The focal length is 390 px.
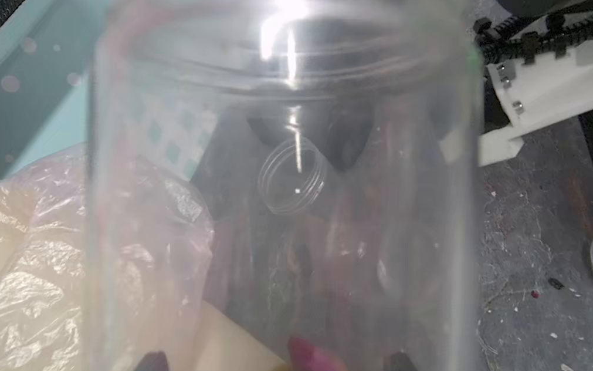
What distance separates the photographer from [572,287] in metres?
0.286

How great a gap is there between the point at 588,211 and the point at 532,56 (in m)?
0.148

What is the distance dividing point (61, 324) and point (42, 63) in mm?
525

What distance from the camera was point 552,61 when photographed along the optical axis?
21.8cm

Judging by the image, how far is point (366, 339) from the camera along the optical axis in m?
0.077

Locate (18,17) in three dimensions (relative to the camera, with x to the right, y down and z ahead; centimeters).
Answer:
(-39.3, -22.2, 51.6)

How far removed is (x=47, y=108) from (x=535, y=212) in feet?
1.997

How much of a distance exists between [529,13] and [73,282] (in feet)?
0.705

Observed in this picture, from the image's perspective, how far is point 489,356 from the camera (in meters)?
0.293

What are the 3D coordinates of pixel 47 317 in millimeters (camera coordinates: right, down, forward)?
(-97, 48, 152)

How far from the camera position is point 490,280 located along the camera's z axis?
317mm

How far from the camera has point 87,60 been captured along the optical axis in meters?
0.587

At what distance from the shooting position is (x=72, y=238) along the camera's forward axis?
169 millimetres

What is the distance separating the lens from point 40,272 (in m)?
0.158

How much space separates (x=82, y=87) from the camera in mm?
583

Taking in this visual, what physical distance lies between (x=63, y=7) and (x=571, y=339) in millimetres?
694

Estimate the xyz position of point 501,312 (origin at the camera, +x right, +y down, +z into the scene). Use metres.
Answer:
(0.147, 0.084, 0.302)
